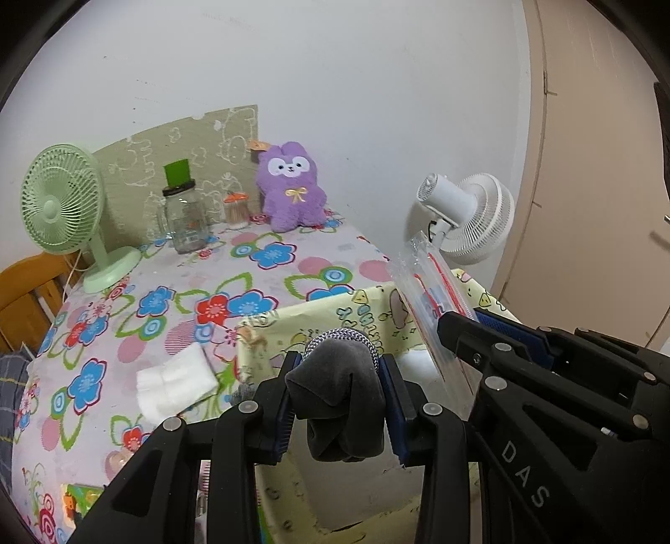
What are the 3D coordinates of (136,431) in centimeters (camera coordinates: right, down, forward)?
(-20.4, 14.1, 17.2)

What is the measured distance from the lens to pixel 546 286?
0.845 metres

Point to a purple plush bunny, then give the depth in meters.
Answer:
[293, 192], 0.488 meters

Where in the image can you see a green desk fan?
(63, 209)

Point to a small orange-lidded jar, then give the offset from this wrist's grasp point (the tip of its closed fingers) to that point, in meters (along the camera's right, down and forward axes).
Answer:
[235,209], offset (-0.221, -0.215, 0.377)

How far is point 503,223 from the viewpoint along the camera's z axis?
538 mm

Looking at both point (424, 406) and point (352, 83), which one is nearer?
point (424, 406)

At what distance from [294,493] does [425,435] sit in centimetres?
8.3

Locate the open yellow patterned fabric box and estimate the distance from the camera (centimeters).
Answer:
(293, 330), 18.0 centimeters

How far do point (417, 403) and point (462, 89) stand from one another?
933 mm

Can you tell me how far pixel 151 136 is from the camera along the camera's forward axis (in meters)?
0.389

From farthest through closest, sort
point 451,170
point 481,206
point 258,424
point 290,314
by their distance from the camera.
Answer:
point 451,170 > point 481,206 > point 290,314 > point 258,424

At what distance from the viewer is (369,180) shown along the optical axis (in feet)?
2.220

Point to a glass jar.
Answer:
(184, 217)

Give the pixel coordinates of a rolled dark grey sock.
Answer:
(339, 393)

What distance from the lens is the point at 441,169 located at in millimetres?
733

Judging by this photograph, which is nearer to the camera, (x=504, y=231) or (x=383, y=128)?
(x=504, y=231)

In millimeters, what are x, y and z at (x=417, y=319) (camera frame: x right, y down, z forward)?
(46, 16, 144)

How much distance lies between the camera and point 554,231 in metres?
0.746

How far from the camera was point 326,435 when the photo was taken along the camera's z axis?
3.43 inches

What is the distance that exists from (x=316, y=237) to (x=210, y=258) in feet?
0.679

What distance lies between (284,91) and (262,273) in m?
0.446

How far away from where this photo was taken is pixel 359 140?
0.596 m
